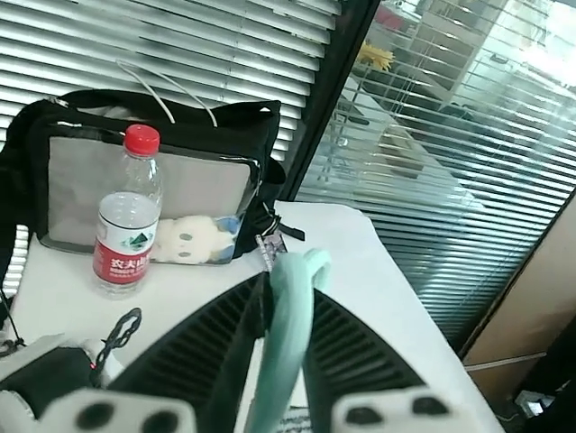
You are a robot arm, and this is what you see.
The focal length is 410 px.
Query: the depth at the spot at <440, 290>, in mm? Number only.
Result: 1166
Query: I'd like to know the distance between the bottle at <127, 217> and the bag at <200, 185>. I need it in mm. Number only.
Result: 113
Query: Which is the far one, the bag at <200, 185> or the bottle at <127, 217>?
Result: bag
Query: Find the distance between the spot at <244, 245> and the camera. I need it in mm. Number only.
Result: 619
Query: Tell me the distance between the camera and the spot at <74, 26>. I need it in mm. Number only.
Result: 568
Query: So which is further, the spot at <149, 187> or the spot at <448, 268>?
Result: spot at <448, 268>
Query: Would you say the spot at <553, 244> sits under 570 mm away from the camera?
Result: no
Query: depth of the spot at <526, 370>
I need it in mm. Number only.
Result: 1396
